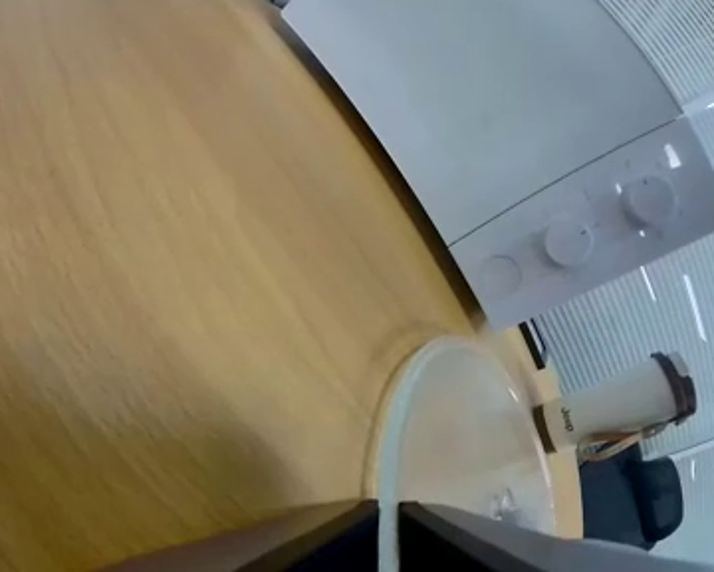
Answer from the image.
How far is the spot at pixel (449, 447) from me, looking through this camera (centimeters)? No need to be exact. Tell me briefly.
The depth of the spot at pixel (449, 447) is 14 cm.
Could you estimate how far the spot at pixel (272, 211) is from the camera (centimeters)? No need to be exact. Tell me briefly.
The camera is separated from the spot at pixel (272, 211) by 15 cm.
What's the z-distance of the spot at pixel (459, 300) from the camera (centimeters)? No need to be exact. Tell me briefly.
The camera sees the spot at pixel (459, 300) at a depth of 29 cm.
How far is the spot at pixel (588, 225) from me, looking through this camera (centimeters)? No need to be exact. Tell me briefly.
Seen from the camera, the spot at pixel (588, 225) lies at a depth of 21 cm.
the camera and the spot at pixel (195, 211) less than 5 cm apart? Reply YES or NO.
NO
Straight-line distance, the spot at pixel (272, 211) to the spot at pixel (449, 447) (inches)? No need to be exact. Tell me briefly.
Going straight from the spot at pixel (272, 211) to the spot at pixel (449, 447) covers 6 in.
